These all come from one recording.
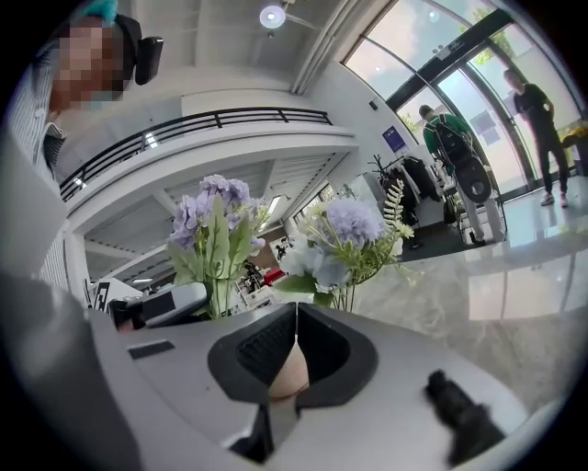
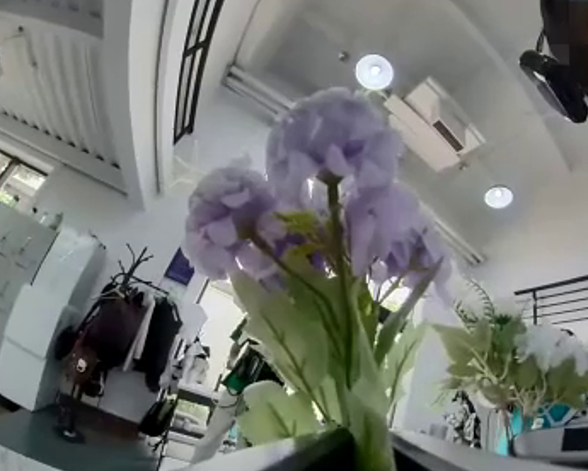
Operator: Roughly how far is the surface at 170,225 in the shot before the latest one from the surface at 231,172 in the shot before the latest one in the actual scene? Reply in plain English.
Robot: 1.91 m or so.
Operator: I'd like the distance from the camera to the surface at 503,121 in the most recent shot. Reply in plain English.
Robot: That's 3.83 m.
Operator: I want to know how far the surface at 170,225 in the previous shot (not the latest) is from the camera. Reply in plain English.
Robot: 2.49 m or so.
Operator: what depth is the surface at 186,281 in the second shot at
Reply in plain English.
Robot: It's 3.06 m away.
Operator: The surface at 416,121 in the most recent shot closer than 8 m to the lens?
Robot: Yes.
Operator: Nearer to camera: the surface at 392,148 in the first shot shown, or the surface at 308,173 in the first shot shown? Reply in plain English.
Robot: Closer: the surface at 392,148 in the first shot shown
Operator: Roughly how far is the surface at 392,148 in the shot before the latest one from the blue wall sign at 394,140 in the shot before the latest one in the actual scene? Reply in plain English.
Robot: I get 0.18 m.
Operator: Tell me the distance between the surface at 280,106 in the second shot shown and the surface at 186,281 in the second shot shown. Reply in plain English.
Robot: It comes to 3.09 m.
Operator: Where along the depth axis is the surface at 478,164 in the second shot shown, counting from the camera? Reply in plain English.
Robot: 4.63 m or so.
